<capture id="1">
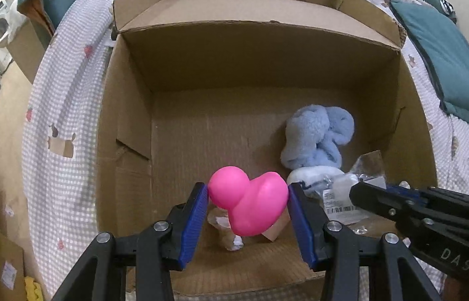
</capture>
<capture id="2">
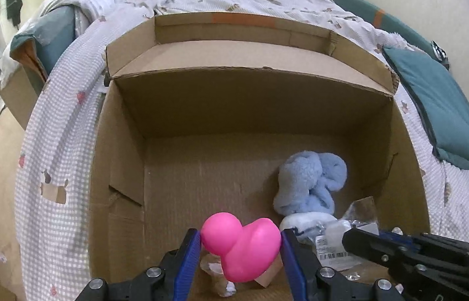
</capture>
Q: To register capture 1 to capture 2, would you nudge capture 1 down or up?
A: Down
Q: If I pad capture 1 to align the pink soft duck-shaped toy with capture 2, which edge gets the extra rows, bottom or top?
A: Top
